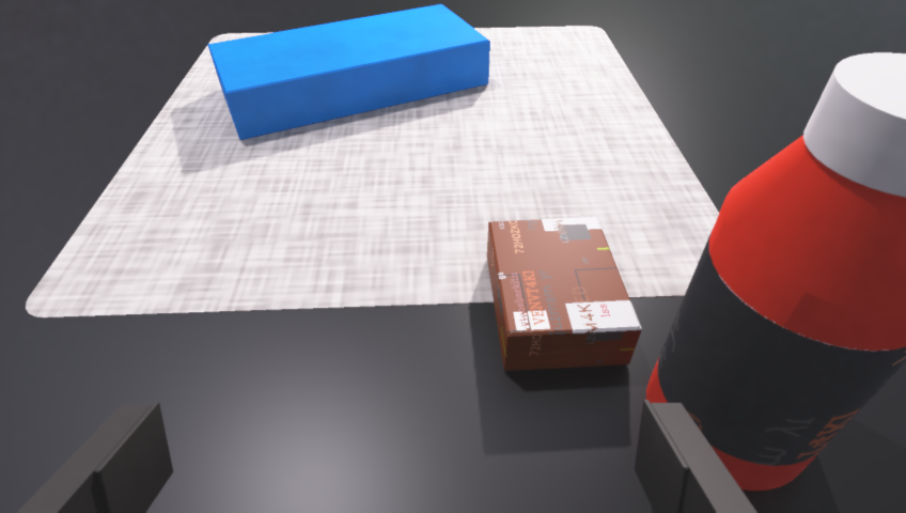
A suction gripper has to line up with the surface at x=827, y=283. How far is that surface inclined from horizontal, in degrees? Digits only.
63
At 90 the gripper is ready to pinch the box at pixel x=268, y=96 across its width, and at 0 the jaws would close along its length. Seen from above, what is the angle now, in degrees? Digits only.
25
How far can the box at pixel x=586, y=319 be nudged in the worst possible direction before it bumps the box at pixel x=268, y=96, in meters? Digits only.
0.134
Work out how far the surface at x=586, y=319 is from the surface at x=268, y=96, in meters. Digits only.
0.199
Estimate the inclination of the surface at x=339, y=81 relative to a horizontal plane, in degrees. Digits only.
90
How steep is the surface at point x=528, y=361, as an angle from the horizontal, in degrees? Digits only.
90
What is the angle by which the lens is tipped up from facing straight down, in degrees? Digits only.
47
